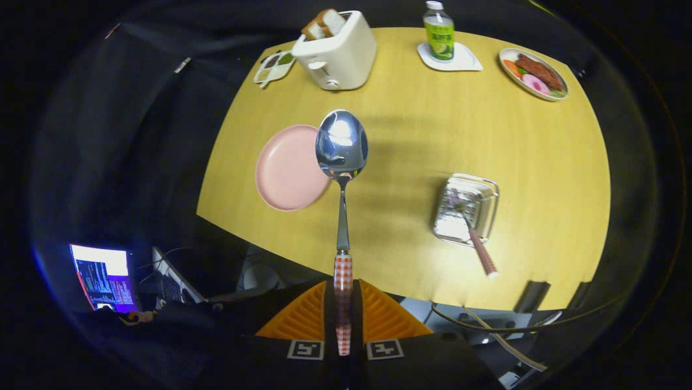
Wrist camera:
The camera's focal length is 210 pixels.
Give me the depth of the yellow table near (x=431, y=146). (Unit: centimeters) 37.3 centimeters
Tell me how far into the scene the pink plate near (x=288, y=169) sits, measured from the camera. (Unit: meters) 0.482 meters
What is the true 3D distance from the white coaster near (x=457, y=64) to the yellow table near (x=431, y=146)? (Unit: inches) 10.6 inches
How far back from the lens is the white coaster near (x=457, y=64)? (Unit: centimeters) 36.1 centimeters
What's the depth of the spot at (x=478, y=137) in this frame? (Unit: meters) 0.336 meters
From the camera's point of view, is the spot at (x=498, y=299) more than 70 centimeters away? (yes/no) No
